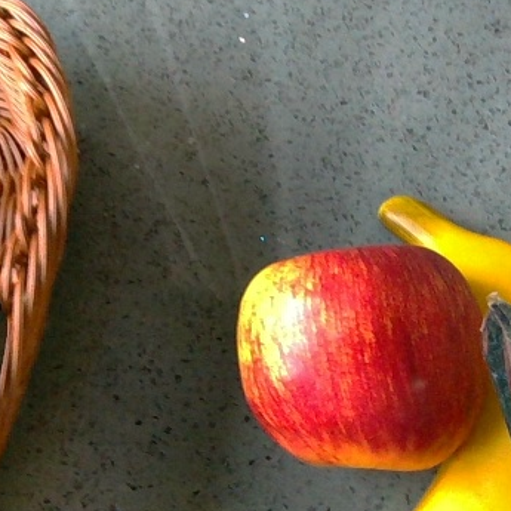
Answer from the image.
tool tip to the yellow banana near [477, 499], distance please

approx. 11.2 centimetres

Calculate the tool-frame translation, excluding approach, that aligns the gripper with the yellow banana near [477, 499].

7.2 centimetres right / 8.4 centimetres down

